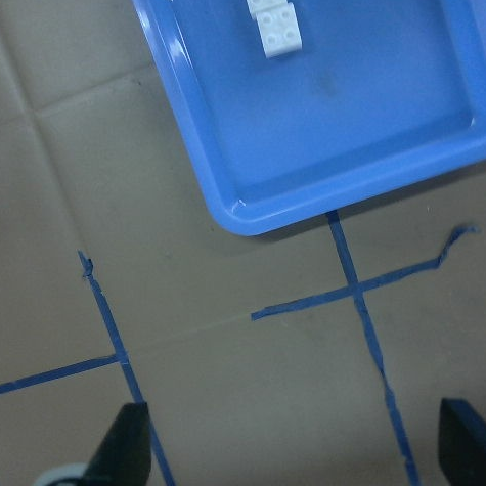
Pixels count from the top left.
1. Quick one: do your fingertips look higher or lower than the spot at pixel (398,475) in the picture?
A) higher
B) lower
A)
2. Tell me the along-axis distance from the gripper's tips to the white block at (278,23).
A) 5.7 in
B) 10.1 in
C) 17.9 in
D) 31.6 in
B)
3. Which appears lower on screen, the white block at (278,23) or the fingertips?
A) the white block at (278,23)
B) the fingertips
B)
